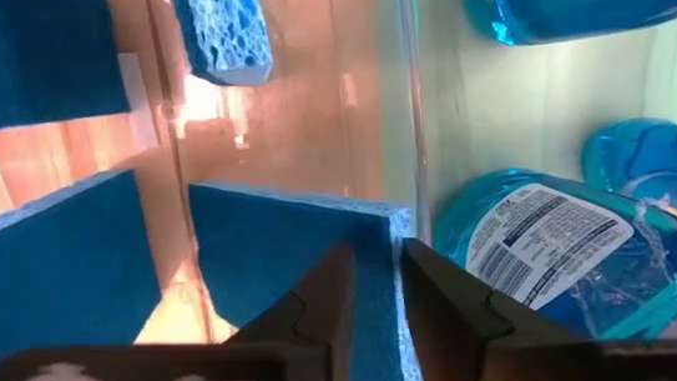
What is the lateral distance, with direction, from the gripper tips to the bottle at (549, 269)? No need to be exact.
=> Right 5 centimeters.
